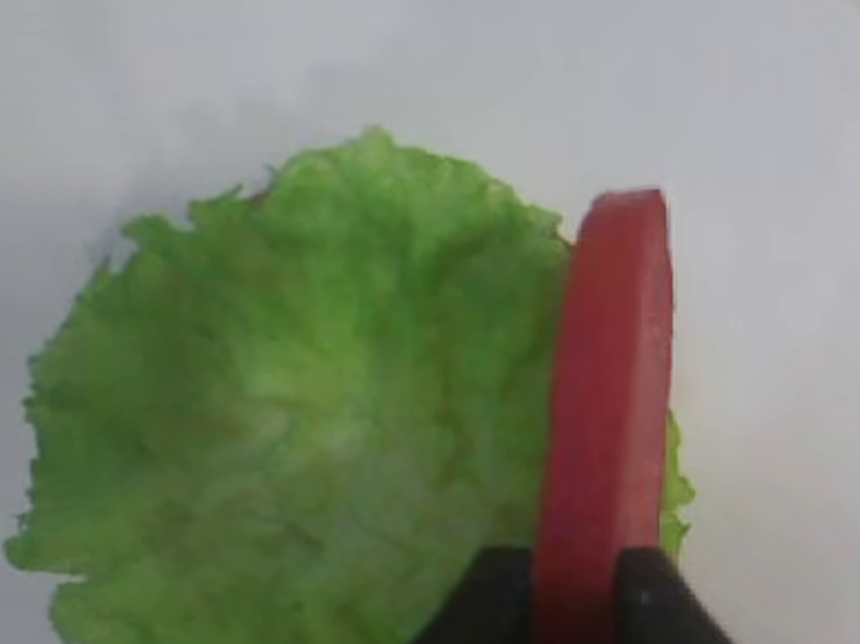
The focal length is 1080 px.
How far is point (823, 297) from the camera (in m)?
0.194
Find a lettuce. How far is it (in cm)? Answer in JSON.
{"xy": [281, 442], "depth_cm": 19.1}
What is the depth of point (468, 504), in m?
0.188
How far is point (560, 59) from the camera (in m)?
0.195
